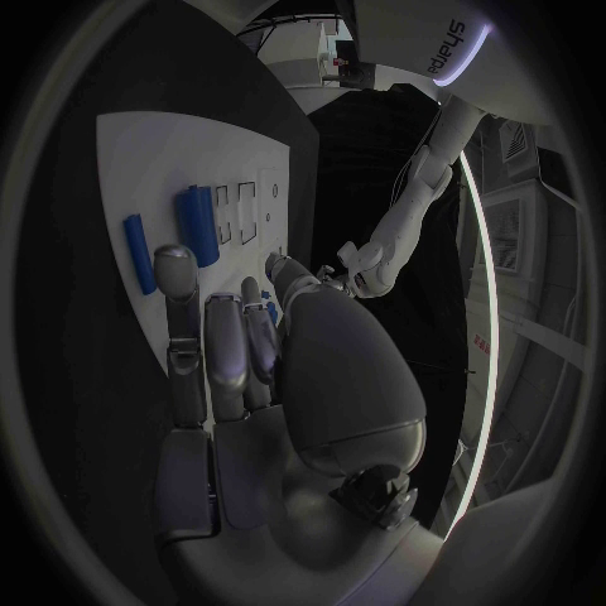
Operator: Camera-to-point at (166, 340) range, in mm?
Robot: ~151 mm
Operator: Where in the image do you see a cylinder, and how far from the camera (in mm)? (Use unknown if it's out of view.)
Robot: (196, 224), 139 mm
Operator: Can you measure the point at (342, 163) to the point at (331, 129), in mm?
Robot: ~238 mm
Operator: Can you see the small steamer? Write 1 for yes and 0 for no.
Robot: 0
